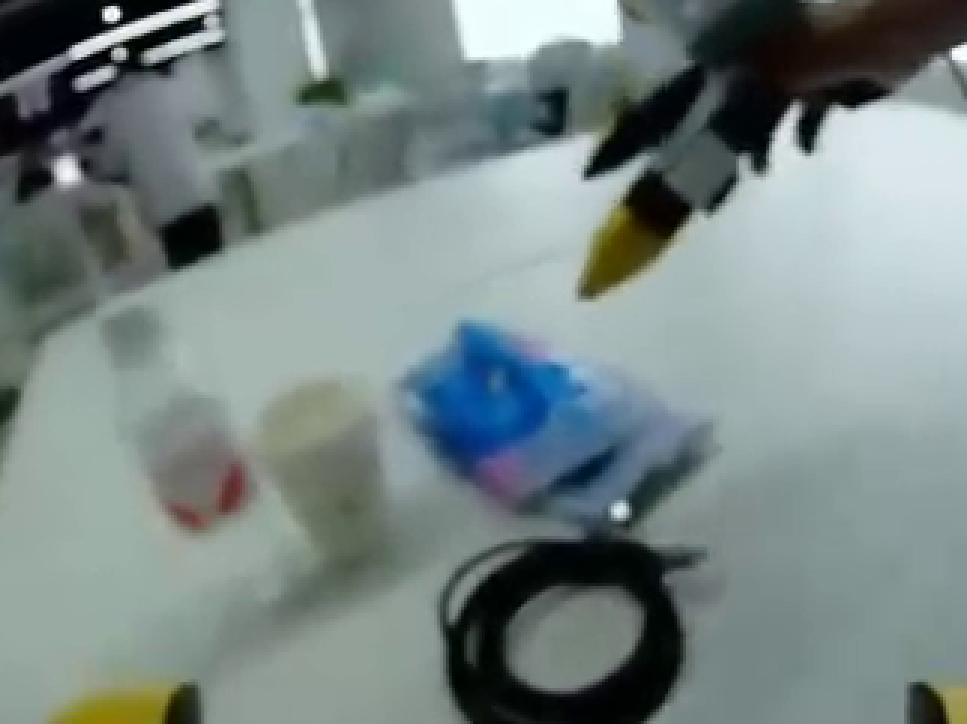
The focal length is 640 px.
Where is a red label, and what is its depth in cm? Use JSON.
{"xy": [232, 492], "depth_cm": 28.2}
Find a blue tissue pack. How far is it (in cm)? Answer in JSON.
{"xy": [546, 420], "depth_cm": 35.4}
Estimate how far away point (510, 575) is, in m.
0.30
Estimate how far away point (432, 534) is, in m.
0.35
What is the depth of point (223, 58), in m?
4.47
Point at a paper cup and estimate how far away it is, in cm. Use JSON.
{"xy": [324, 465], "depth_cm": 30.0}
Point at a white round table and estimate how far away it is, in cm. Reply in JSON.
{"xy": [881, 384], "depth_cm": 40.7}
